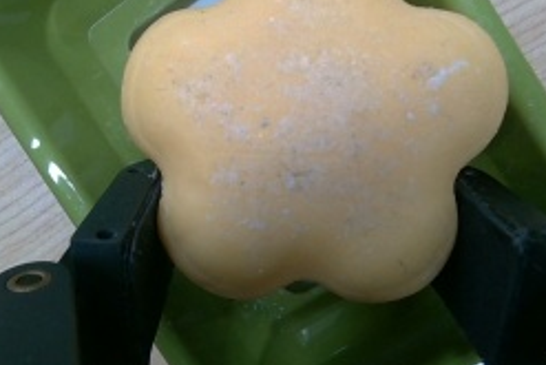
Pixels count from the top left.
For the orange flower-shaped soap, the width is 5.8 centimeters.
